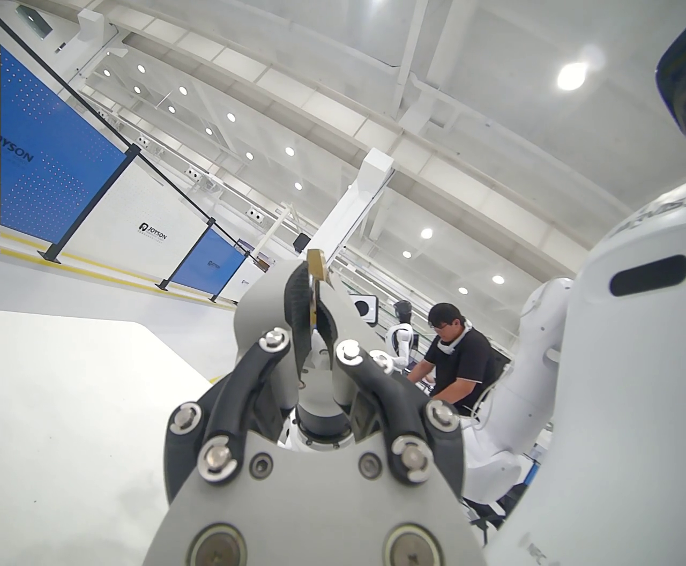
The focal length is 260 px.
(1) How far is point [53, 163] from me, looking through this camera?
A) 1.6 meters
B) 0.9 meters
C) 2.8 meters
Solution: A
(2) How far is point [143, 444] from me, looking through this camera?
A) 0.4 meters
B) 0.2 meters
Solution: A
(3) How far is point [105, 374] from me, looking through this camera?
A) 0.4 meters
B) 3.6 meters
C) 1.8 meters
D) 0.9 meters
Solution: A
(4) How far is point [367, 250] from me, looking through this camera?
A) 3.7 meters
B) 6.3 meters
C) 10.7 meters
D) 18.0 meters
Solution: B
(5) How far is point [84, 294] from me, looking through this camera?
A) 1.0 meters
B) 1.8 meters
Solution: B
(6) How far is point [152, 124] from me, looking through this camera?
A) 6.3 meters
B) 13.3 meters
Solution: A
